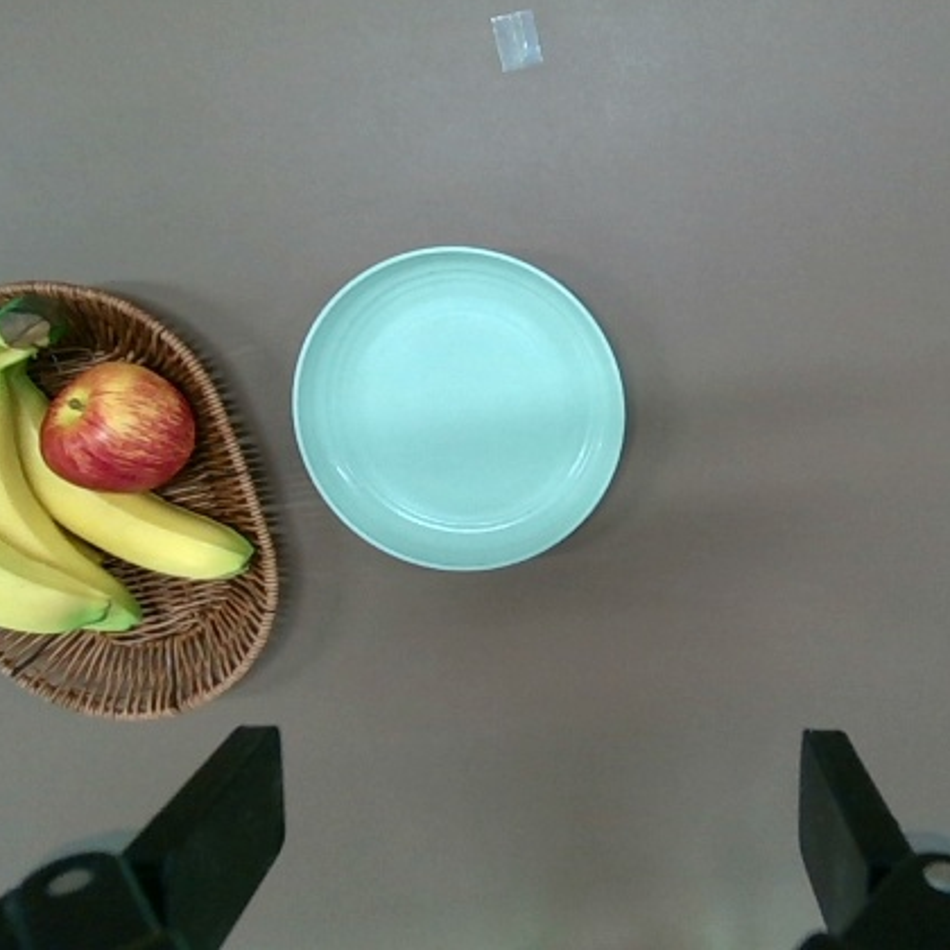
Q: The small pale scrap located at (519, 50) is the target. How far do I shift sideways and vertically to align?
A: Left 1.4 inches and up 9.5 inches
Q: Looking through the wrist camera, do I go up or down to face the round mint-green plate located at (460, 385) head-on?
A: Up
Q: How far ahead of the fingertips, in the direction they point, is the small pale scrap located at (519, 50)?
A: Roughly 14.2 inches
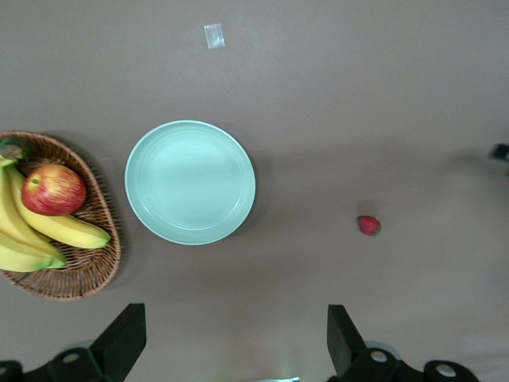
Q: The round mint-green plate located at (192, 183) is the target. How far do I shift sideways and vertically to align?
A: Left 3.7 inches and up 2.0 inches
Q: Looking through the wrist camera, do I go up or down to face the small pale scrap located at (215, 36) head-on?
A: Up
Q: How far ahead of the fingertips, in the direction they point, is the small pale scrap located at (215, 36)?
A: Roughly 11.6 inches
